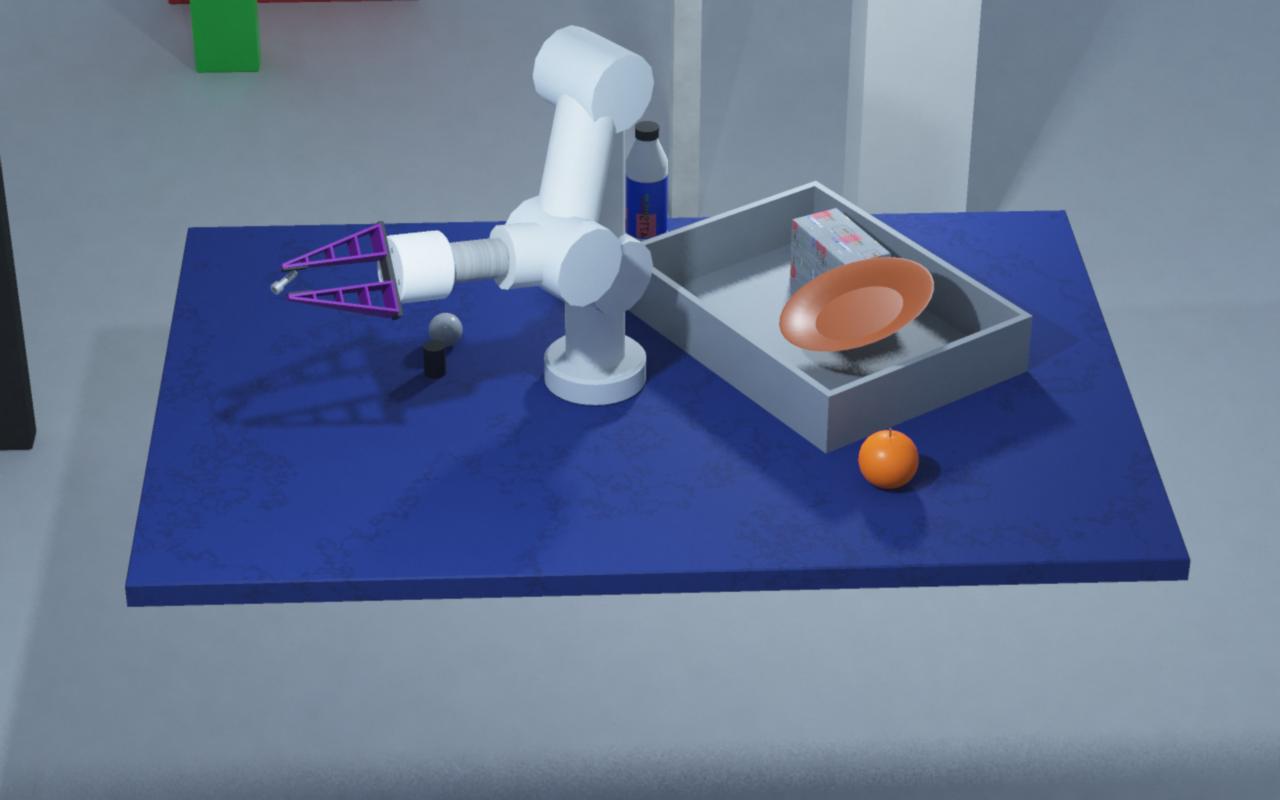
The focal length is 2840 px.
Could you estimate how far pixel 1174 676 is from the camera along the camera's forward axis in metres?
3.914

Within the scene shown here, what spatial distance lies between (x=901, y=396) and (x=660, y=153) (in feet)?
1.640

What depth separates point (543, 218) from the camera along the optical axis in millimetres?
3023

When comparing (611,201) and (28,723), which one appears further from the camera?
(28,723)

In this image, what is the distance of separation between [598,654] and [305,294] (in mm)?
1180

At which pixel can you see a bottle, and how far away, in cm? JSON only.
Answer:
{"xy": [646, 184], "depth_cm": 350.0}

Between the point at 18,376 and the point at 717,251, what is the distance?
1.324m

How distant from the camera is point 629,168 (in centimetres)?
350.1

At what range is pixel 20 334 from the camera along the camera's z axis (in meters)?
4.288

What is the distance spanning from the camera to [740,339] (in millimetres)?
3238

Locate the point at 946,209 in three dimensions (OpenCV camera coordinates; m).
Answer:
(0.514, -0.319, 4.768)

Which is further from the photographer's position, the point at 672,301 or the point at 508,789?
the point at 508,789

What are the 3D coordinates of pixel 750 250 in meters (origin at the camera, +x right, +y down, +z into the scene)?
(0.137, -0.185, 3.520)

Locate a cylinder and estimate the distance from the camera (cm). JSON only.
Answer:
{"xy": [434, 359], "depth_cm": 328.0}

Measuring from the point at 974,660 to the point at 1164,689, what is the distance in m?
0.261

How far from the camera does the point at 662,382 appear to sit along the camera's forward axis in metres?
3.289

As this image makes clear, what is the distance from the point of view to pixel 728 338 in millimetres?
3259

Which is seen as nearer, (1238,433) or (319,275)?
(319,275)

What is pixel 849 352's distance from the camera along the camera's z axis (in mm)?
3340
